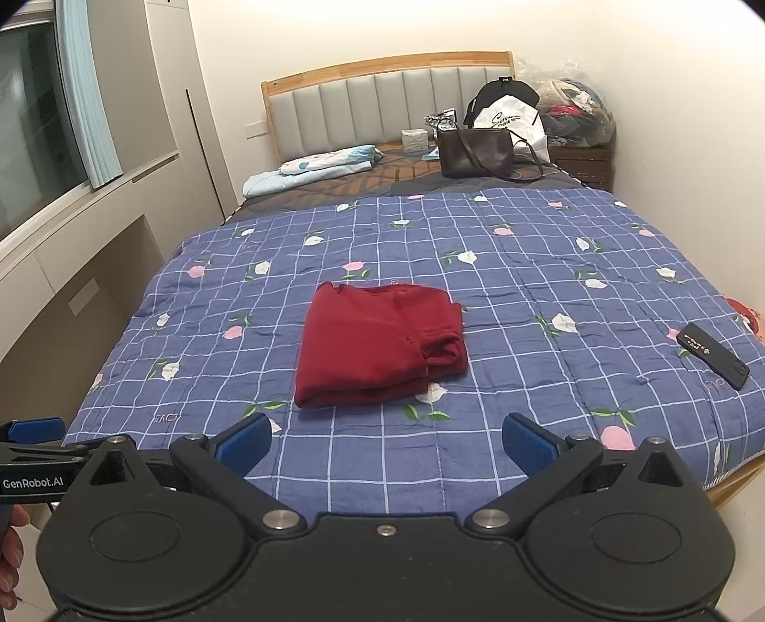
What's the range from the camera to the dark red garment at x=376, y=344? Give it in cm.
roughly 52.6 cm
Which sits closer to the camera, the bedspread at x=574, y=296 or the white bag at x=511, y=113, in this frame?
the bedspread
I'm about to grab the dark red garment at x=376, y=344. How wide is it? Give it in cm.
roughly 24.9 cm
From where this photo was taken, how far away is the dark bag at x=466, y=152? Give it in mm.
roughly 1288 mm
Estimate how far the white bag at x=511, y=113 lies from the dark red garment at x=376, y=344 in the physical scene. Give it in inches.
roughly 60.2 in
